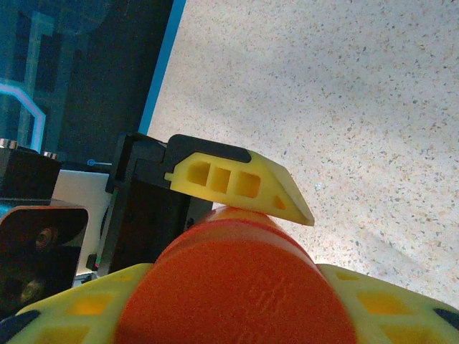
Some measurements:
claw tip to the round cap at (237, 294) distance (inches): 1.5
